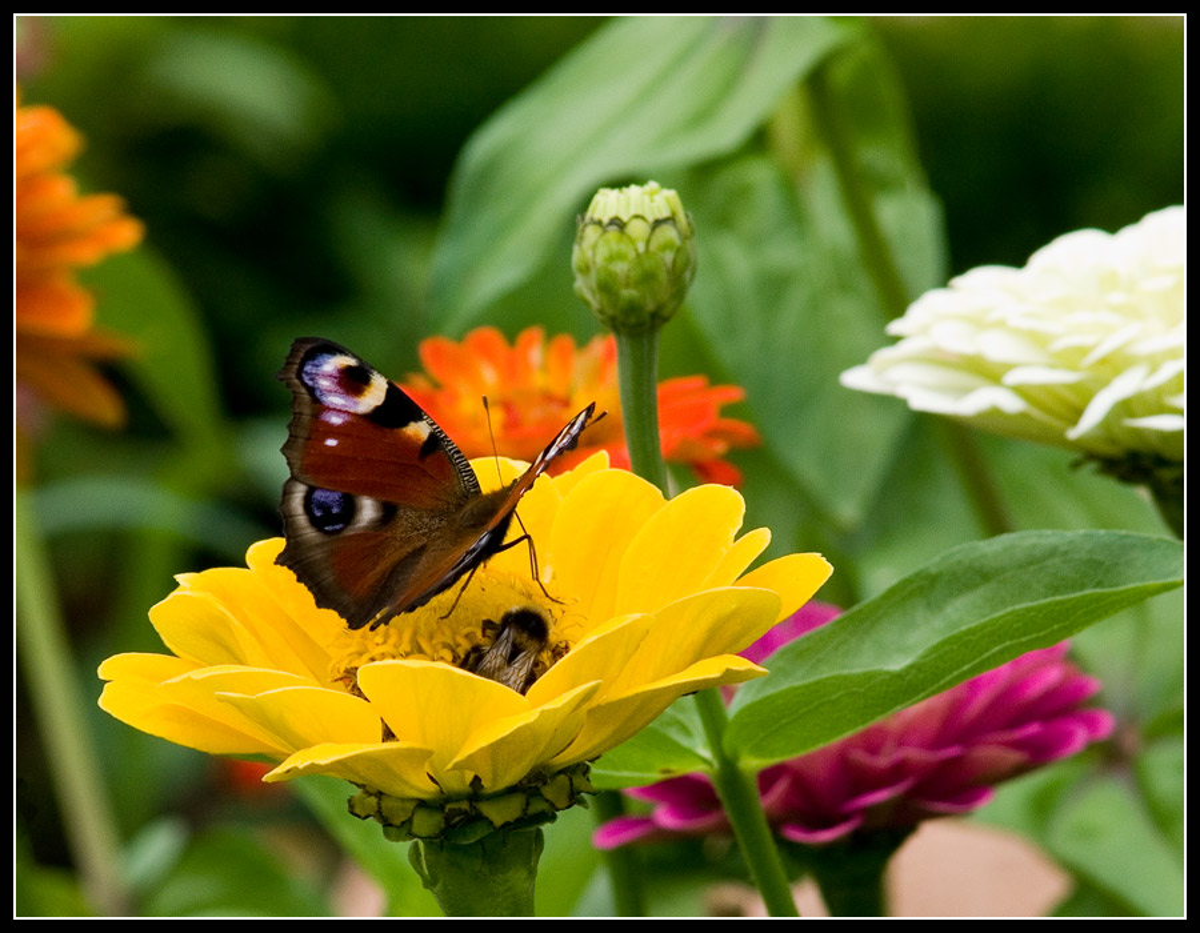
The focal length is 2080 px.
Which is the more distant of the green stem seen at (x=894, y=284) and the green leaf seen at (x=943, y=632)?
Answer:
green stem
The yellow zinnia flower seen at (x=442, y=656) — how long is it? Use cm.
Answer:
8
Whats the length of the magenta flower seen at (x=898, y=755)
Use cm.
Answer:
7
